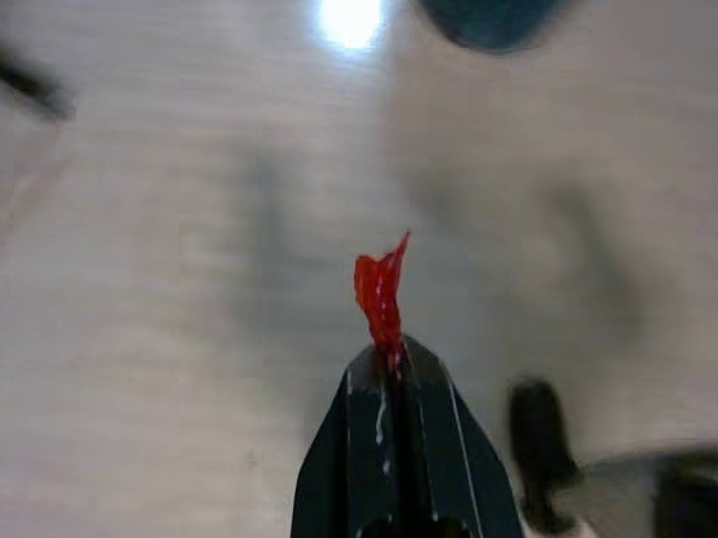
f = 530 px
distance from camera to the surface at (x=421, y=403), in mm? Approximately 81 mm.
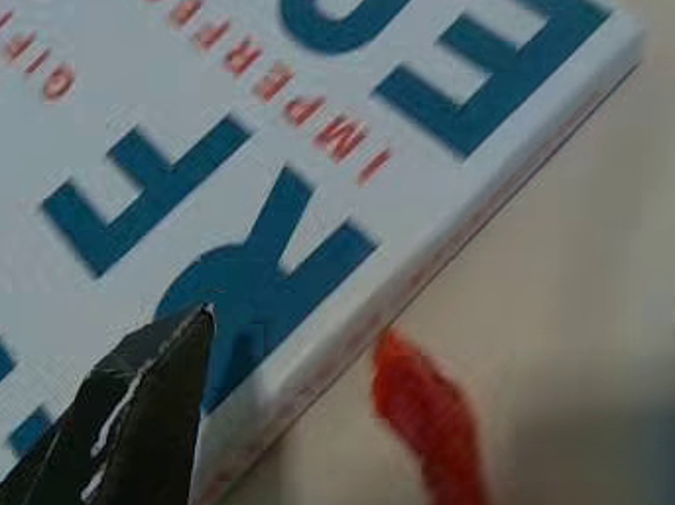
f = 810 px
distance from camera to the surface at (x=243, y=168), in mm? Approximately 138 mm.
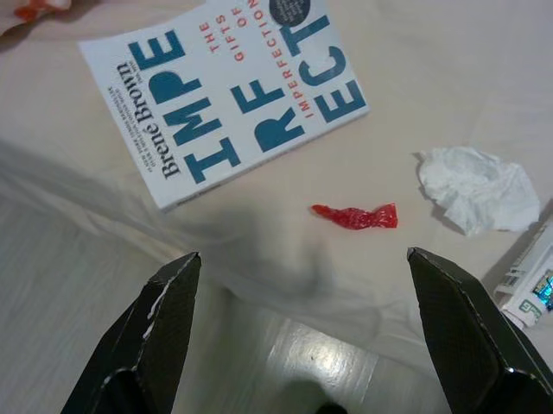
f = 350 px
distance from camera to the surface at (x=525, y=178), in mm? Approximately 267 mm.
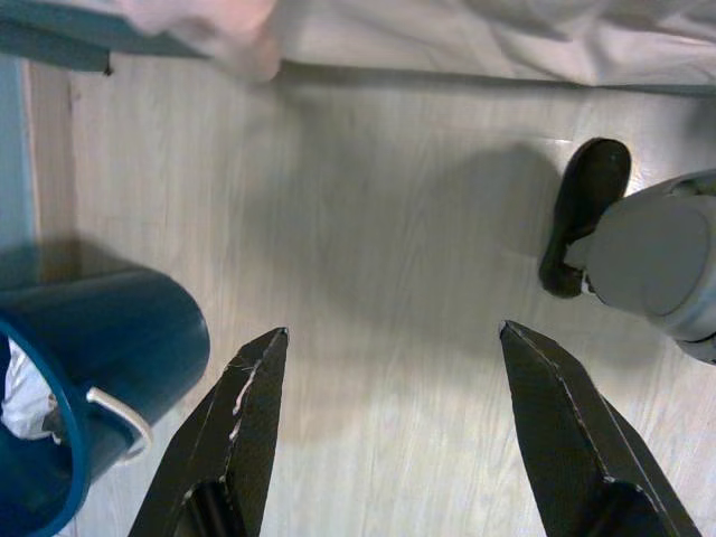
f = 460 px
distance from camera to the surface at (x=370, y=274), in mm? Approximately 643 mm.
